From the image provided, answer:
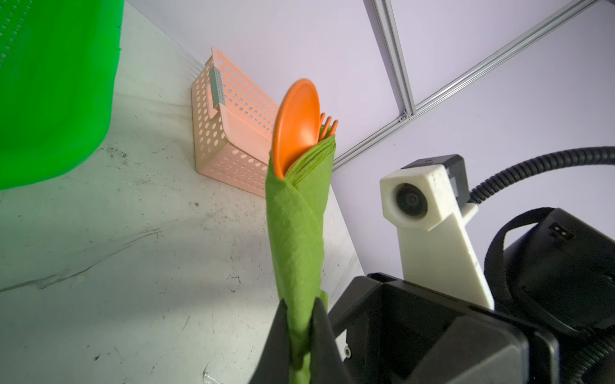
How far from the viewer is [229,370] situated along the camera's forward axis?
0.749 feet

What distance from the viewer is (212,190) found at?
0.327 meters

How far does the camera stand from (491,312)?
114 millimetres

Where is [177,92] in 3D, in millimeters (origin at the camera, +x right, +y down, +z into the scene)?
(-211, -155, 368)

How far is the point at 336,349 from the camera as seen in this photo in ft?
0.218

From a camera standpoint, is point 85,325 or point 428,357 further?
point 85,325

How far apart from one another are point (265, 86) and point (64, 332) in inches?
22.36

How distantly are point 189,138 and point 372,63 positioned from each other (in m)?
0.543

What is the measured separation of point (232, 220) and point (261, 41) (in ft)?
1.309

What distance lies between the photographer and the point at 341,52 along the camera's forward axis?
569 millimetres

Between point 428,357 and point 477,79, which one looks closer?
point 428,357

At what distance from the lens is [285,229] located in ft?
0.277

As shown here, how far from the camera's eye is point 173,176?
282 mm

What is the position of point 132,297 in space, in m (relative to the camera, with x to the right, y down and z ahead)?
(-0.149, 0.089, 0.190)

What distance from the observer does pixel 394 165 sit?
2.714 ft

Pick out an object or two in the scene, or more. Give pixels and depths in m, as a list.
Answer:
- orange spoon bowl [298,122]: 0.103 m

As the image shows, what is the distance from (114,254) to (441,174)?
10.30 inches

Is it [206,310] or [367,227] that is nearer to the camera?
[206,310]
